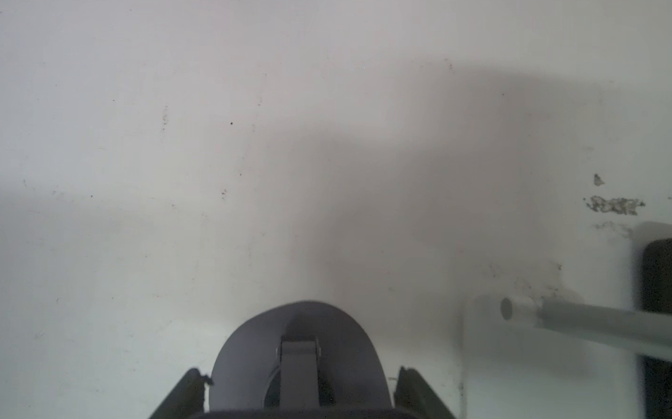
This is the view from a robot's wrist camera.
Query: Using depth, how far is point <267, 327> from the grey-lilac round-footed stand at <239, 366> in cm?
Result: 2.1 centimetres
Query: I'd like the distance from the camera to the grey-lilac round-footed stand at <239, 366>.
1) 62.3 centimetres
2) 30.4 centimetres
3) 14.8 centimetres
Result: 3)
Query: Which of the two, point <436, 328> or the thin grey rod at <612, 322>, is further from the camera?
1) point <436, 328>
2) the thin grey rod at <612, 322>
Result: 1)
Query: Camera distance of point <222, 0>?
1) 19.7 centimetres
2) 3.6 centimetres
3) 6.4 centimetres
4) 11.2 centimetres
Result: 1)
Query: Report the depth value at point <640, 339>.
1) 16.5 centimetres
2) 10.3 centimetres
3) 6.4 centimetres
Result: 2)
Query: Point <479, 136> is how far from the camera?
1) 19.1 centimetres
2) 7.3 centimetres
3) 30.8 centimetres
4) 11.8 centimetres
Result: 1)
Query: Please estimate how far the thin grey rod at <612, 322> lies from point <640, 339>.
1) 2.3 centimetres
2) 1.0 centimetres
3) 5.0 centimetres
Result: 2)
